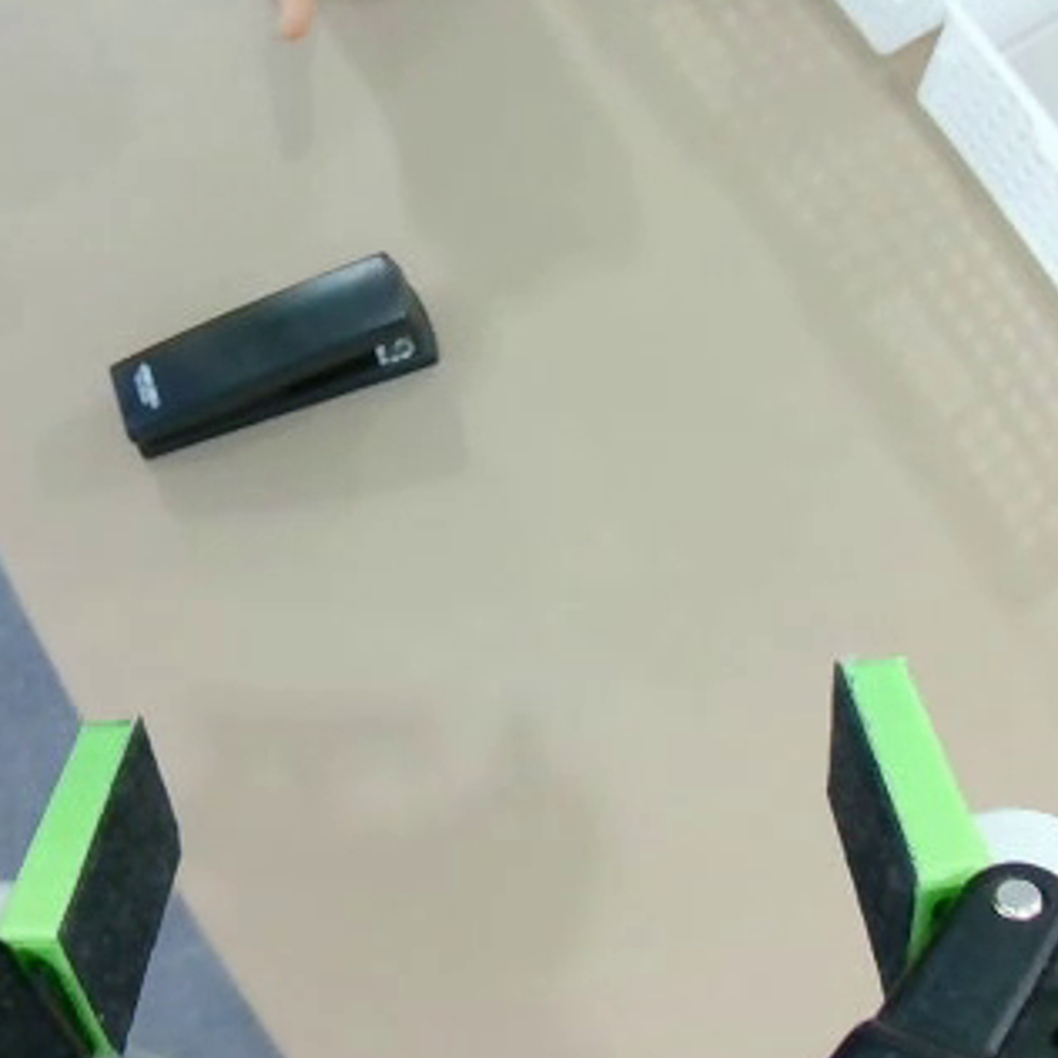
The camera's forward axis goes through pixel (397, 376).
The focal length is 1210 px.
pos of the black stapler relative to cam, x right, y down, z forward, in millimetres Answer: -21, -15, 420
